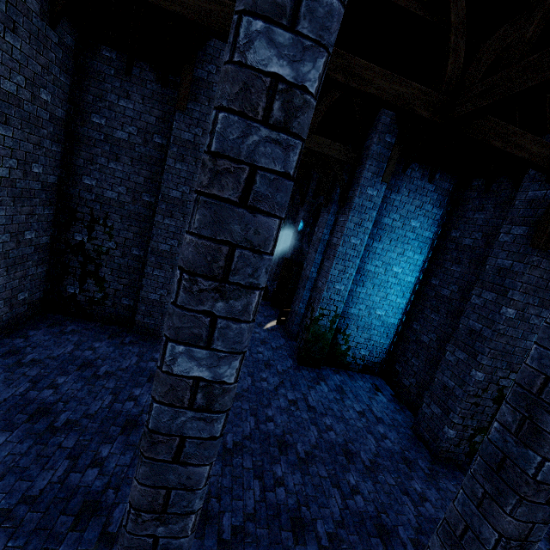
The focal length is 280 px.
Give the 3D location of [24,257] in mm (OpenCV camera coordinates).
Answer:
(-5960, -419, 6543)

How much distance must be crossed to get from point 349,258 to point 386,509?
5899mm

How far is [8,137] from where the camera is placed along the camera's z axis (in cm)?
529

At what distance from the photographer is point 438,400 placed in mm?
6906

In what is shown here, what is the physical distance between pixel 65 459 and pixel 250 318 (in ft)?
15.8

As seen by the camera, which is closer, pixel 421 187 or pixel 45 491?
pixel 45 491

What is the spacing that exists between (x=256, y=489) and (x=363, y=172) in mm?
7876

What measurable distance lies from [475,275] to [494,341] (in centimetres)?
207

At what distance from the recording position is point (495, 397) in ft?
20.8

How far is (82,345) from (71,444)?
3095 millimetres

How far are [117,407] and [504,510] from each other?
5951 mm

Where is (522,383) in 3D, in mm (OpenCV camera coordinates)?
(2220, 974, 2463)

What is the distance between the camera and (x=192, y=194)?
7.44 meters

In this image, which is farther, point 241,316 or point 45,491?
point 45,491

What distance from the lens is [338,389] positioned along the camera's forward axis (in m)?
8.44

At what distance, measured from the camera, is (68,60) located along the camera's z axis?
633cm

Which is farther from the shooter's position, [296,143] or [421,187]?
[421,187]

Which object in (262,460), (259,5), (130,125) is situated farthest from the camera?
(130,125)

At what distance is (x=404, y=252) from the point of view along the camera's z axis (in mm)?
8969

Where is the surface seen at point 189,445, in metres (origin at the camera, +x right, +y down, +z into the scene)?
(-0.53, 1.06, 1.71)

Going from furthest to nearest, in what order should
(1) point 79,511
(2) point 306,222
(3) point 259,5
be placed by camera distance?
(2) point 306,222
(1) point 79,511
(3) point 259,5

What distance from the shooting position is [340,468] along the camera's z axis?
555 cm

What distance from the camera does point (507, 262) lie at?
6094 millimetres
